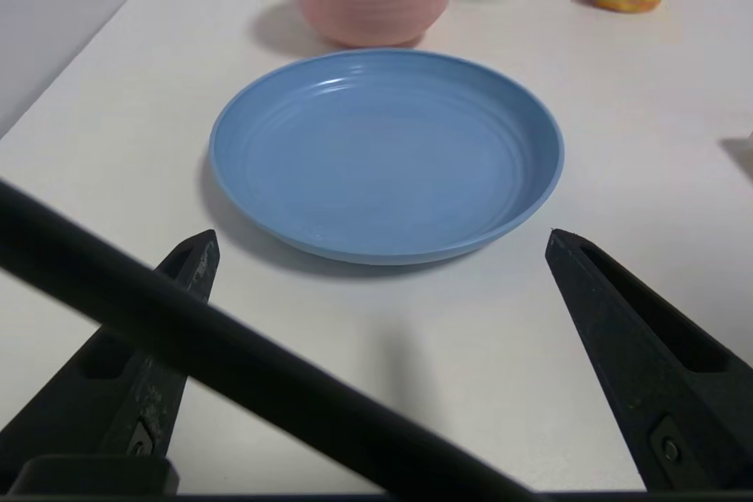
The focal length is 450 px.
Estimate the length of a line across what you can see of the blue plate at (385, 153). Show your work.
Physical size ≈ 19.5 cm
Edge pixels: (208, 157), (563, 157)
Size in pixels = 563 − 208 = 355 px
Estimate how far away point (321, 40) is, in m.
0.404
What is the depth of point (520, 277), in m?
0.222
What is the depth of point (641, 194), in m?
0.259
